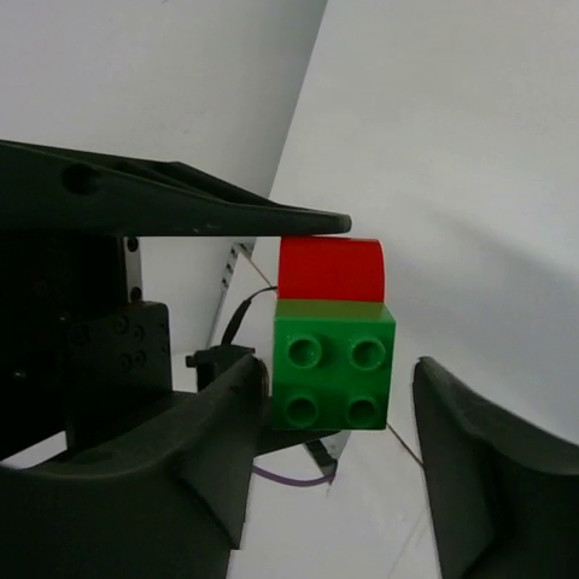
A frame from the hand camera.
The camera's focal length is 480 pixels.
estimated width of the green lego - 3.0 cm
